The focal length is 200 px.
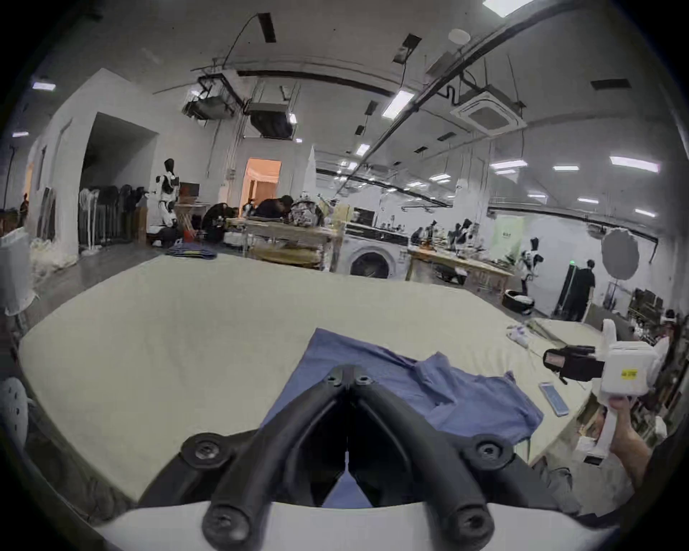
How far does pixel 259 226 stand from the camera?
1629 mm

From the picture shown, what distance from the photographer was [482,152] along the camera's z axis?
5.273 m

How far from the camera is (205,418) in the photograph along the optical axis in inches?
9.05

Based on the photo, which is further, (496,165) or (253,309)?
(496,165)

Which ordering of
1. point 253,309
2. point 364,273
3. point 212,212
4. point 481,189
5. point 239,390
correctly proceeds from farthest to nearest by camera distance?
1. point 481,189
2. point 212,212
3. point 364,273
4. point 253,309
5. point 239,390

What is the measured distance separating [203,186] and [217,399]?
259.16 inches

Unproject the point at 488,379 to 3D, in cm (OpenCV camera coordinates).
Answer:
(40.9, 29.3, 43.8)

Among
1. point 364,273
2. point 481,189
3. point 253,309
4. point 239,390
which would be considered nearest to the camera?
point 239,390

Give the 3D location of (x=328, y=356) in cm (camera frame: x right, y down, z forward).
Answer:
(-3.8, 19.1, 46.3)

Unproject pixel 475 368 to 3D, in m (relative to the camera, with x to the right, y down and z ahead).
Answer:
(0.394, 0.279, 0.497)

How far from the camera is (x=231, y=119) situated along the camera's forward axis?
13.837 ft

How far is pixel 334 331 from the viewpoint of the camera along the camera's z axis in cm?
58.0

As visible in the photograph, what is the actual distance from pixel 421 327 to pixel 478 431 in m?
0.445

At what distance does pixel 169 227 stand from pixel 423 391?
4.019 metres

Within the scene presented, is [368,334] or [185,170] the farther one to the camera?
[185,170]

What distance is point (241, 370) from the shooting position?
1.169ft

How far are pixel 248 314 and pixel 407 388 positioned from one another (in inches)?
18.62

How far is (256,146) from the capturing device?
5291 millimetres

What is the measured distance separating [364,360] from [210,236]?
4.175 metres

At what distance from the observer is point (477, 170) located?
18.080ft

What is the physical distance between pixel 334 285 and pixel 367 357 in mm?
513

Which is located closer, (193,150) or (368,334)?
(368,334)

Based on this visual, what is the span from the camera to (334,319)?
2.132 ft
